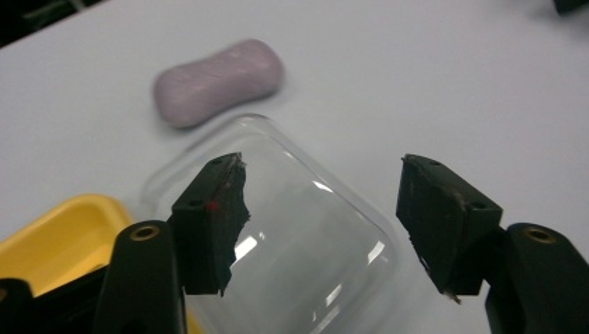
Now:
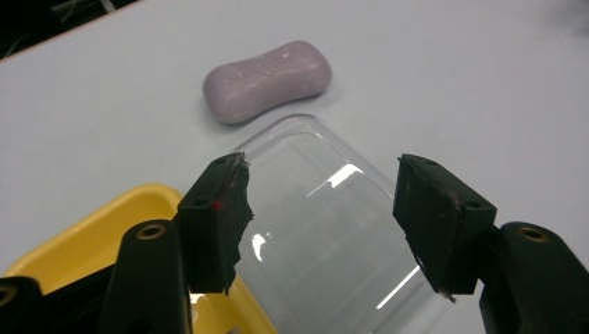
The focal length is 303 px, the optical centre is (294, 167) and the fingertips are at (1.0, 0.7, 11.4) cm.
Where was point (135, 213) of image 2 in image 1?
[71, 226]
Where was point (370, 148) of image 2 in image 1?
[326, 150]
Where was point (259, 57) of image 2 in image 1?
[207, 58]
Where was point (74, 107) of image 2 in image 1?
[23, 114]
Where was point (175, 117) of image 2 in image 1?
[125, 123]
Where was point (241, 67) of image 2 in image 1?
[188, 69]
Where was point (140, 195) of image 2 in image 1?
[78, 206]
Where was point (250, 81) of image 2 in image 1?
[199, 83]
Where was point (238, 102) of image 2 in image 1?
[186, 105]
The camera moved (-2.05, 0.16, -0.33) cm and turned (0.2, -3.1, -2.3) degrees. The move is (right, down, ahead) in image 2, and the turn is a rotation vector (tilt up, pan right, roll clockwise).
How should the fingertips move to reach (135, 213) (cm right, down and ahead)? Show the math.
Match in image 1: (71, 226)
Lens distortion: small
With the camera's turn undone = (71, 226) rotated by (-0.2, 3.1, 2.3) degrees = (93, 217)
Shift in x = 93 − 135 = -42 px
Pixels from centre = 93 − 294 = -201 px
Depth = (focal length × move right − pixels from centre × move ahead) / shift = (303 × (-2.05) − (-201) × (-0.33)) / (-42) = (-621.15 − 66.33) / (-42) = -687.48 / (-42) = 16.4 cm
Right of the camera = (x − centre x) × depth / focal length = (135 − 294) × 16.4 / 303 = -8.6 cm
Down from the camera = (y − centre y) × depth / focal length = (213 − 167) × 16.4 / 303 = 2.5 cm
From the fingertips = (right, down, depth) − fingertips = (-8.6, 2.5, 16.4) − (1.0, 0.7, 11.4) = (-9.6, 1.8, 5.0) cm
Would closing now pinch that exact spot? no
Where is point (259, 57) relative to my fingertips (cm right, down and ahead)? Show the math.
Match in image 1: (207, 58)
Lens distortion: small
With the camera's turn undone = (207, 58) rotated by (-0.2, 3.1, 2.3) degrees = (229, 58)
Shift in x = 229 − 259 = -30 px
Pixels from centre = 229 − 294 = -65 px
Depth = (focal length × move right − pixels from centre × move ahead) / shift = (303 × (-2.05) − (-65) × (-0.33)) / (-30) = (-621.15 − 21.45) / (-30) = -642.6 / (-30) = 21.4 cm
Right of the camera = (x − centre x) × depth / focal length = (259 − 294) × 21.4 / 303 = -2.5 cm
Down from the camera = (y − centre y) × depth / focal length = (57 − 167) × 21.4 / 303 = -7.8 cm
From the fingertips = (right, down, depth) − fingertips = (-2.5, -7.8, 21.4) − (1.0, 0.7, 11.4) = (-3.5, -8.5, 10.0) cm
Would closing now pinch that exact spot? no
